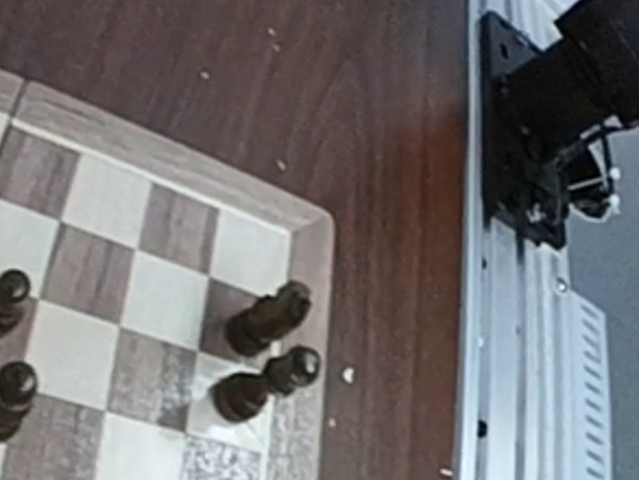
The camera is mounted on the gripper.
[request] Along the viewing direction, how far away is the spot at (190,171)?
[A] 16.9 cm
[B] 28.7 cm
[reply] B
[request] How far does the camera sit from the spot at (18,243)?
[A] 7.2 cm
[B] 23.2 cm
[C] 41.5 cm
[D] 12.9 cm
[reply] B
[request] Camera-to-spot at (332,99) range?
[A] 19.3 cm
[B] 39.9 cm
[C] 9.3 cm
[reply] B
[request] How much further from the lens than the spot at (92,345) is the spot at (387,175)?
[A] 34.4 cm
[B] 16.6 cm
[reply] B
